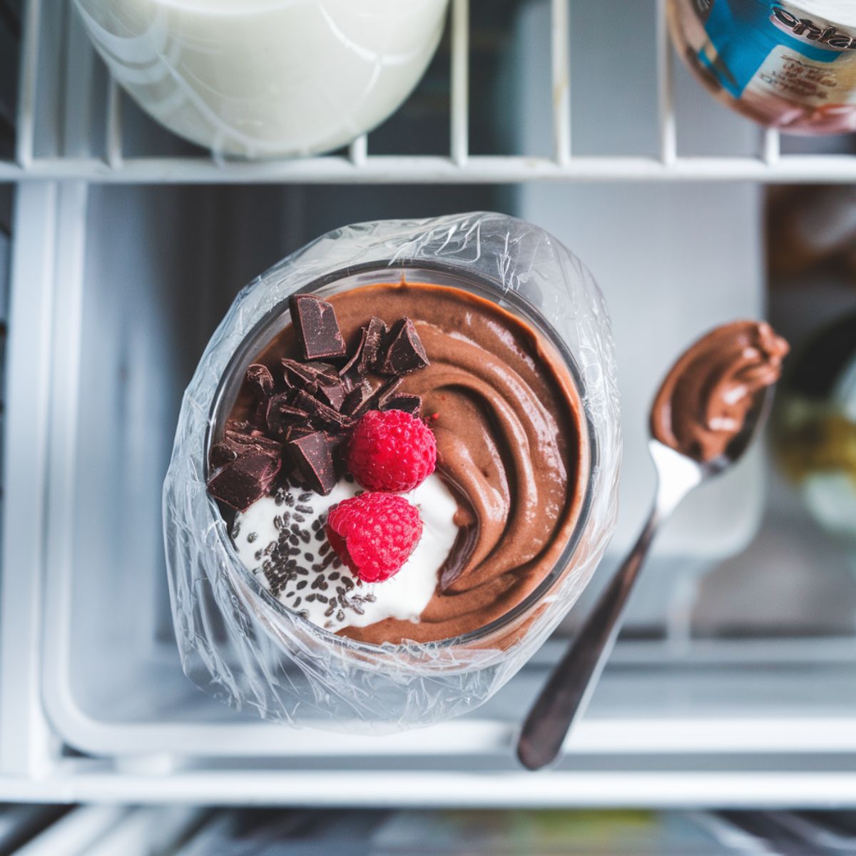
Say the depth of the chocolate shard at pixel (244, 479). I need it in cm. Answer: 28.3
Say the depth of the plastic wrap at pixel (300, 650). I need it in cm. Answer: 29.8
Say the depth of the raspberry at pixel (374, 534). I need it in cm. Answer: 26.6
Say the depth of the spot at pixel (760, 492). I need it in cm. Answer: 41.5
